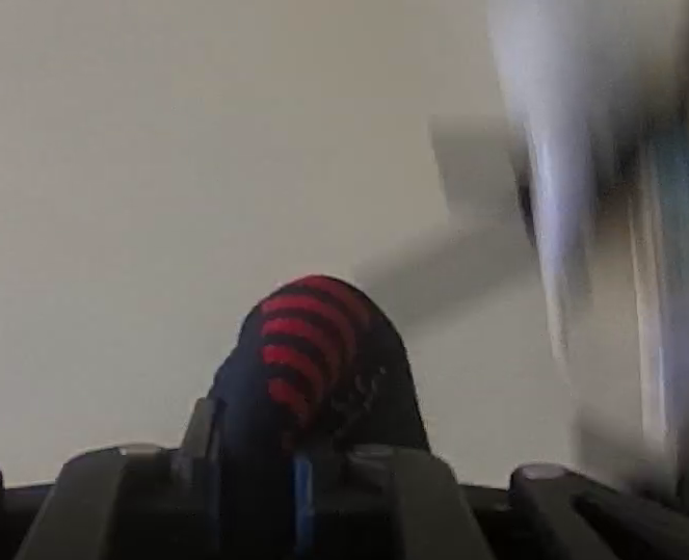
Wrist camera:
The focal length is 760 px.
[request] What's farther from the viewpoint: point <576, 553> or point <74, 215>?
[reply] point <74, 215>
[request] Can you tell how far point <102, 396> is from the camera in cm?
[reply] around 46.3 cm
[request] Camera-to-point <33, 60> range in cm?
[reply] around 44.5 cm
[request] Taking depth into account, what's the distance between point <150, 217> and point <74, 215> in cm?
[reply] around 5.1 cm
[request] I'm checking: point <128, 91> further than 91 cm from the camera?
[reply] no
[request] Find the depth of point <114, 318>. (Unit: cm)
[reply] around 45.9 cm
